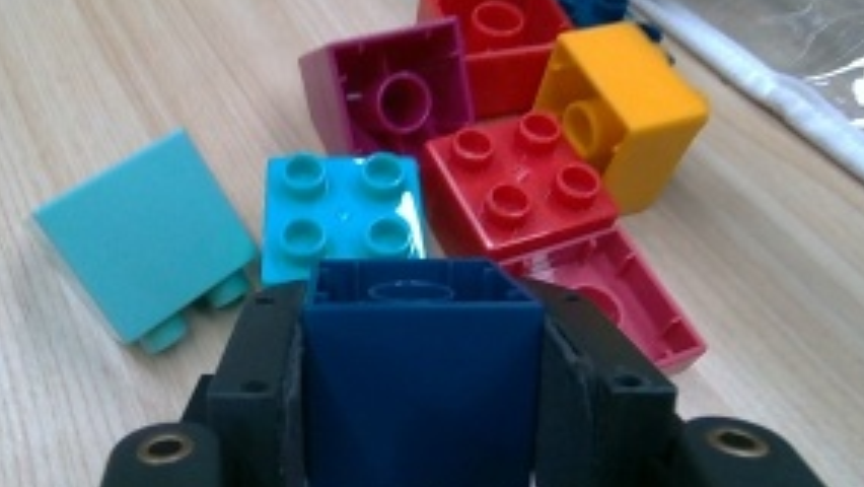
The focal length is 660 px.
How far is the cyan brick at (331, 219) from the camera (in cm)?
13.1
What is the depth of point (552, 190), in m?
0.138
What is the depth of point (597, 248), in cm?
14.1
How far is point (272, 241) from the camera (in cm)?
12.9
